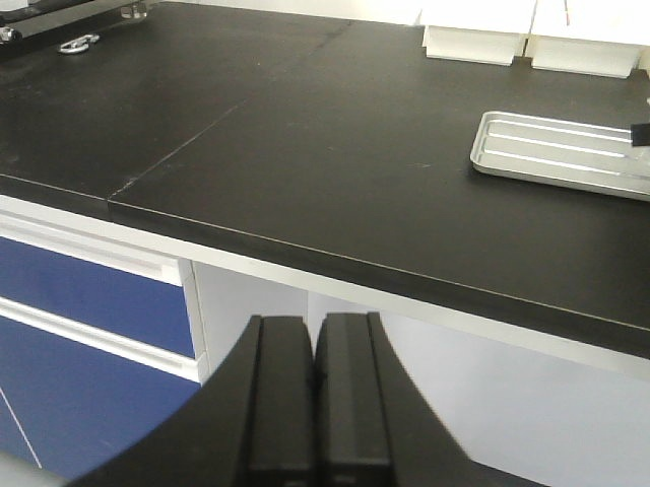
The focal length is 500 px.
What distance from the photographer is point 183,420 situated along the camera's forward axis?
77 mm

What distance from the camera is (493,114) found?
0.571 meters

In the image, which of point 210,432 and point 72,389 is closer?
point 210,432

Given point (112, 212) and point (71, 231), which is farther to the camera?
point (71, 231)

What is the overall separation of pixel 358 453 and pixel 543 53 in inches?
30.65

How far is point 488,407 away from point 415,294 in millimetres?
656

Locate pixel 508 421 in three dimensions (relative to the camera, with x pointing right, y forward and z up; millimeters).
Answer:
(343, 908, -358)

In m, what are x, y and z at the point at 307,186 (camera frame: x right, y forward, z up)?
(-0.009, 0.454, 0.034)

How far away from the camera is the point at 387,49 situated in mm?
826

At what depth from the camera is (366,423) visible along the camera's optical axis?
8.1 centimetres

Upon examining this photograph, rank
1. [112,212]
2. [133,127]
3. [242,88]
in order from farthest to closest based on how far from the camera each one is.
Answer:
1. [242,88]
2. [133,127]
3. [112,212]

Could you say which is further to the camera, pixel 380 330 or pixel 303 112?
pixel 303 112

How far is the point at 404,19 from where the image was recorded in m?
0.966

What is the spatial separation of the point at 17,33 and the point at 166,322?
457mm

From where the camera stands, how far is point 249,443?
3.01 inches

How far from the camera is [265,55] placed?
2.591ft

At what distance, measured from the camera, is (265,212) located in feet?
1.368

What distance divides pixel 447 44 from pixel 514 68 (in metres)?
0.105

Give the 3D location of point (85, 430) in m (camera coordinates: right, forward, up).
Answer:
(-0.350, 0.759, -0.314)

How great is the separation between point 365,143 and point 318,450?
0.470m

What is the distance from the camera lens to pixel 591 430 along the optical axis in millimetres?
845

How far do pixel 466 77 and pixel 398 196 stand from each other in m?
0.354

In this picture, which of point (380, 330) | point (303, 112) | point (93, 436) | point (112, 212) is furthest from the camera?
point (93, 436)
